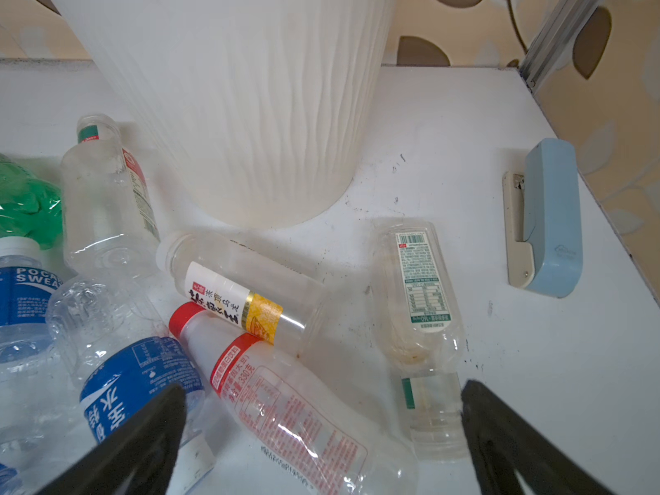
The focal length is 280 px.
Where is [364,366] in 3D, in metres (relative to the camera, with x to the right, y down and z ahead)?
(0.029, 0.095, 0.241)

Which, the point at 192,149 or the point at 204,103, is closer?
the point at 204,103

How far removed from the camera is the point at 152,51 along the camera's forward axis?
0.138 meters

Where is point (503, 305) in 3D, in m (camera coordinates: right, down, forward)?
(0.167, 0.052, 0.272)

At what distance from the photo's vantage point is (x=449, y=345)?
201 millimetres

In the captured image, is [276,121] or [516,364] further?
[516,364]

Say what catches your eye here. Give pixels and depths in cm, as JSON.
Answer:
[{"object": "red-capped bottle", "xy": [283, 398], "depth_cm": 17.8}]

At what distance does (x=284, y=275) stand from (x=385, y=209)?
0.506 feet

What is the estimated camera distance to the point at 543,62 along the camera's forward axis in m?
0.470

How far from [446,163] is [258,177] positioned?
0.824 ft

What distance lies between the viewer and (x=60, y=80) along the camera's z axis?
1.327 feet

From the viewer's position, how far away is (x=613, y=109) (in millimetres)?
383

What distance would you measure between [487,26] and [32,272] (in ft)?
2.120

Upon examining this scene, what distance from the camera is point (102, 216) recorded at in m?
0.224

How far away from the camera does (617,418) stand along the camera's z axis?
23.2cm

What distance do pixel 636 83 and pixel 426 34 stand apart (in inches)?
11.20

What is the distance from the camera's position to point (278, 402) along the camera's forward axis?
0.177 meters

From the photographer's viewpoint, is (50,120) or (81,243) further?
(50,120)
